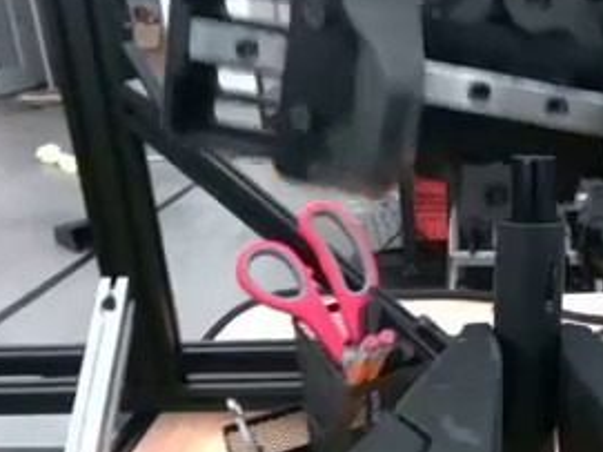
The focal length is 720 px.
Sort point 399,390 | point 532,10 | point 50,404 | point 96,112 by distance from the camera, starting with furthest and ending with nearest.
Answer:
point 50,404 > point 96,112 > point 399,390 > point 532,10

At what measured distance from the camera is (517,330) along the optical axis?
96mm

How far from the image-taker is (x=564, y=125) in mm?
177

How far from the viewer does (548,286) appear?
0.318 ft

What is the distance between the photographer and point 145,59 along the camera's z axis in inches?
18.97

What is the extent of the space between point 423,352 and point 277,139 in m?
0.224

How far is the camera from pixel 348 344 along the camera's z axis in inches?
16.28

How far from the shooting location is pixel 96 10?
1.537 ft

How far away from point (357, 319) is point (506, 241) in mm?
335

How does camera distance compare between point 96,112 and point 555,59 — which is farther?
point 96,112

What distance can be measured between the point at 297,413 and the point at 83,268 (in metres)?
2.911

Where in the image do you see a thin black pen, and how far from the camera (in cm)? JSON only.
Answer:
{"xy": [521, 250], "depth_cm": 9.8}

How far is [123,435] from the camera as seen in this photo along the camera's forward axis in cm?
52.3

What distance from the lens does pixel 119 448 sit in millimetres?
514

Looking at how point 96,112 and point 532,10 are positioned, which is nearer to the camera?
point 532,10

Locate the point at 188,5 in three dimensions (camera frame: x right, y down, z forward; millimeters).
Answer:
(-28, -57, 195)

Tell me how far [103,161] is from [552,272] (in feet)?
1.413

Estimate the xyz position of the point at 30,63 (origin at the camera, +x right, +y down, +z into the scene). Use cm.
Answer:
(-200.2, -123.4, 600.1)
